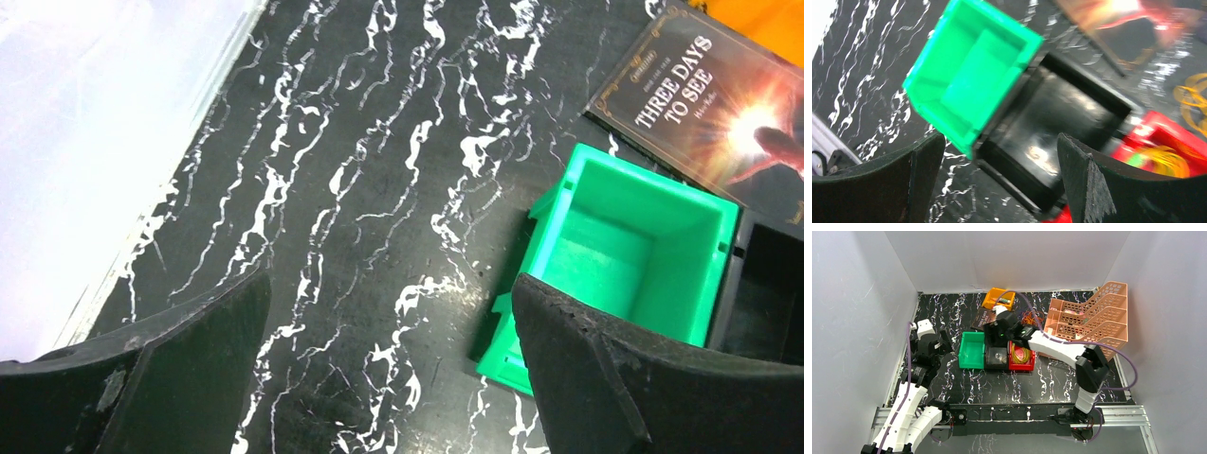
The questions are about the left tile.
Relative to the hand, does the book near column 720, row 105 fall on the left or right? right
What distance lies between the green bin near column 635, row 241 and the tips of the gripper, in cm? 29.8
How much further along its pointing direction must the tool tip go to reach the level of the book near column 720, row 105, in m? 0.249
